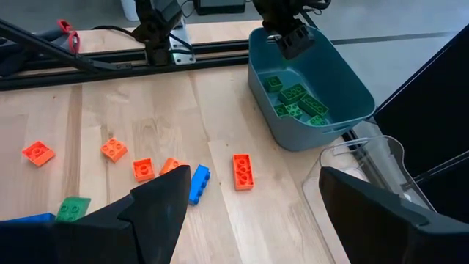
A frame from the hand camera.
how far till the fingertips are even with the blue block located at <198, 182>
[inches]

10 in along the approach axis.

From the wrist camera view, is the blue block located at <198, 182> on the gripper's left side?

yes

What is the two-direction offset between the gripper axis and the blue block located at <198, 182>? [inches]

Move 3 in left and 6 in down.

